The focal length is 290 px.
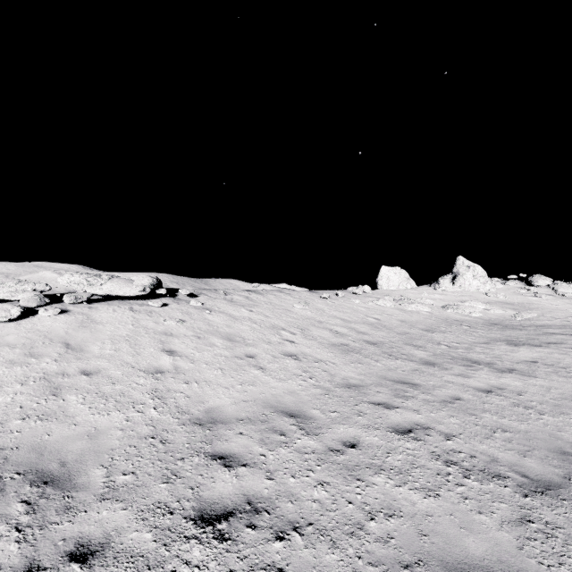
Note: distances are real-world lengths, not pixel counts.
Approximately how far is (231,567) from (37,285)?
1118cm

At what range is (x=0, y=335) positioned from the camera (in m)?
7.26

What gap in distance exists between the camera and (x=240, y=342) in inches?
378

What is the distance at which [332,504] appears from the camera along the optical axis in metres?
4.06

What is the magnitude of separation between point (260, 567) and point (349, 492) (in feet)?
5.57

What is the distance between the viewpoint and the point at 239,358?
8547 mm

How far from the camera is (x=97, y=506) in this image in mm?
3605

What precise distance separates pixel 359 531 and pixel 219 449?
247cm

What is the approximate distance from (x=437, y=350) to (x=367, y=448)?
8.13m

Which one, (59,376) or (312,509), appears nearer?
(312,509)

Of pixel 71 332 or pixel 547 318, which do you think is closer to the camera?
pixel 71 332

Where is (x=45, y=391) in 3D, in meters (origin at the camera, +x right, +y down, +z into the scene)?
(-4.75, 2.09, 5.64)

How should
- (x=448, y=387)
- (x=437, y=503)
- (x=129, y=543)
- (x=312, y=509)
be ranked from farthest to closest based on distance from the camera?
1. (x=448, y=387)
2. (x=437, y=503)
3. (x=312, y=509)
4. (x=129, y=543)

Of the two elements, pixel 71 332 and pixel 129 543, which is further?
pixel 71 332

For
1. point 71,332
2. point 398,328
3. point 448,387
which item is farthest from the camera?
point 398,328

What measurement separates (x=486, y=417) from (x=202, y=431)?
21.5 ft

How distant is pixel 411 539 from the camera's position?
143 inches

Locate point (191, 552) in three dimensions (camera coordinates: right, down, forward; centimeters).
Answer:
(-105, 298, 319)

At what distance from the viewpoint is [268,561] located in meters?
3.19

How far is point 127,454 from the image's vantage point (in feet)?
14.9

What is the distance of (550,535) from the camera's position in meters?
3.76

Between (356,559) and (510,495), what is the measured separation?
2888 millimetres

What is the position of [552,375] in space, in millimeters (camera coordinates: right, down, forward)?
(8978, 3023, 9625)
